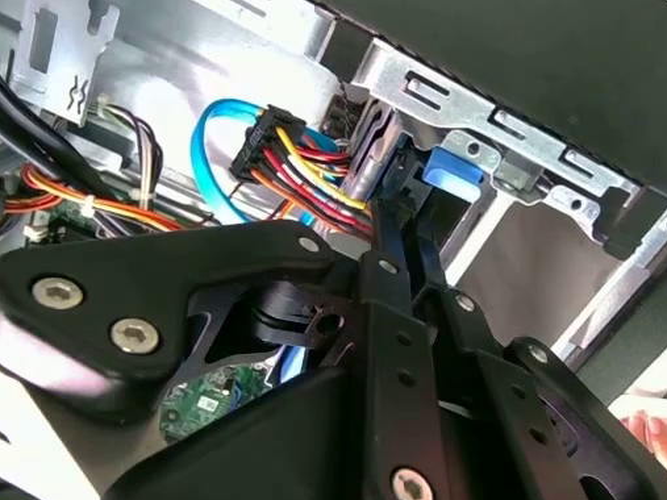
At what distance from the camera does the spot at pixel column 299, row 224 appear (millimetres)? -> around 120 mm
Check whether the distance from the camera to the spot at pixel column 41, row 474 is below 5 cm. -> no
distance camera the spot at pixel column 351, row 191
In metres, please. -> around 0.169 m
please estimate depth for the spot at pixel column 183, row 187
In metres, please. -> around 0.325 m
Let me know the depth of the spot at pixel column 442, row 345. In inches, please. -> around 4.4 in
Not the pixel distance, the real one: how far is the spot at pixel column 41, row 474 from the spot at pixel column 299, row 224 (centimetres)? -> around 6.9 cm
